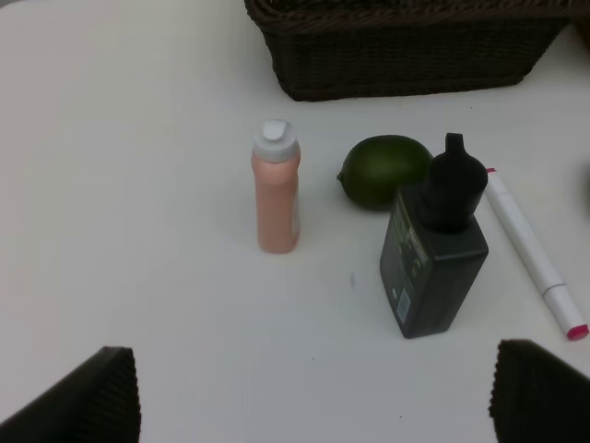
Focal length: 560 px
The real-world distance between the spot at (x=245, y=361) and the pink bottle near (x=277, y=198) is approximately 0.11 meters.
The real-world distance between the spot at (x=345, y=31) and the spot at (x=246, y=220) is approximately 0.17 meters.
The real-world distance between the spot at (x=324, y=72) and the spot at (x=490, y=149) is approximately 0.17 meters.
The real-world distance between the spot at (x=164, y=211) and the spot at (x=540, y=299) is approximately 0.30 meters.
The estimated depth of the pink bottle near (x=277, y=198) from the camera is 0.38 meters.
The z-distance from the camera to the spot at (x=246, y=220) is 0.46 meters.
The distance from the camera to the spot at (x=324, y=72) is 0.51 meters.
